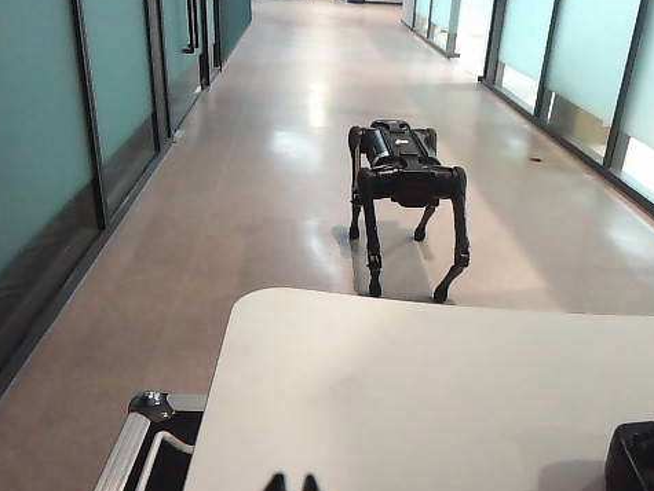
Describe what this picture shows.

A black four-legged robot stands in a corridor lined with frosted glass panels, with a pale tabletop in the foreground.

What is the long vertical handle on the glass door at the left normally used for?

It is normally used for pulling or pushing the door open and closed.

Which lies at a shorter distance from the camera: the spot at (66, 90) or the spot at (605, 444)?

the spot at (605, 444)

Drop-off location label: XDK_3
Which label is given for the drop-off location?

The drop-off location label is XDK_3.

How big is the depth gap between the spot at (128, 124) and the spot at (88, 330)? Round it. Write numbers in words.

eighty-six centimetres

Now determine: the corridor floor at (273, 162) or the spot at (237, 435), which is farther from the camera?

the corridor floor at (273, 162)

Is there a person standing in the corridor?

No, nobody is there.

